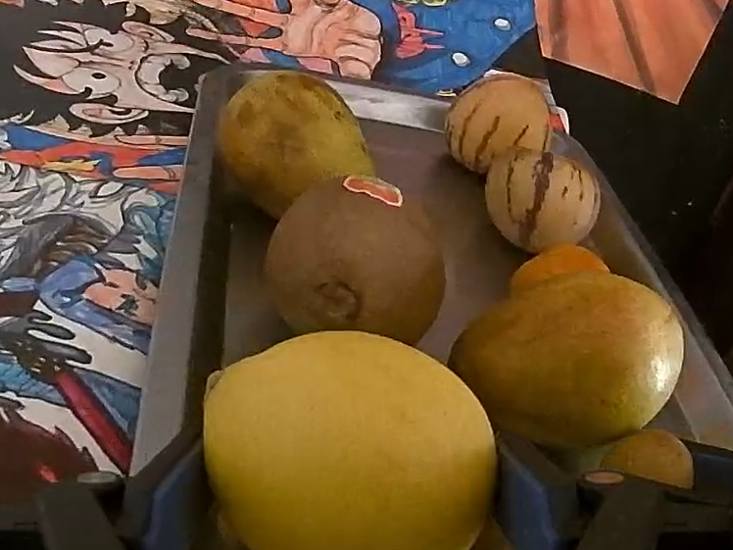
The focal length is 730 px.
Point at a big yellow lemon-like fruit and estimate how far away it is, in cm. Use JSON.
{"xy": [352, 457], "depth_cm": 12.2}
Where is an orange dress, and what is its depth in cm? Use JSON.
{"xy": [629, 11], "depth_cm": 87.7}
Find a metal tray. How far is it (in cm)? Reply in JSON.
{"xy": [216, 321], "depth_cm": 21.9}
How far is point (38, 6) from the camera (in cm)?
39.2
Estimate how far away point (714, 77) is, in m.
0.925
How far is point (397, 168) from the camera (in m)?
0.340
